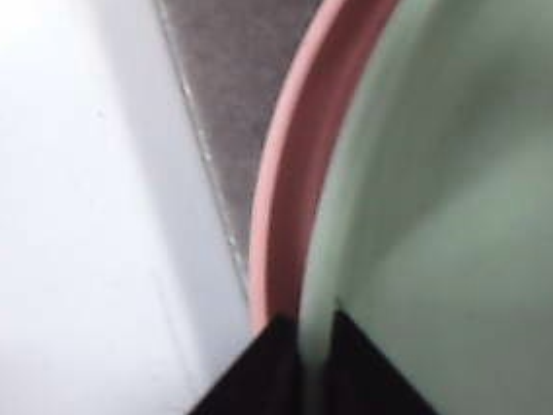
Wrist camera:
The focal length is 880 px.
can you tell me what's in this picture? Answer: a close-up of dark gripper fingers at the rim of a pale green dish, with a pink one beneath it, on a grey surface beside a white area.
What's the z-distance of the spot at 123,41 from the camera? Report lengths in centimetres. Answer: 18.9
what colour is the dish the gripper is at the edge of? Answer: pale green
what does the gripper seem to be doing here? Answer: it seems to be gripping the rim of a dish, either to pick it up or put it down.
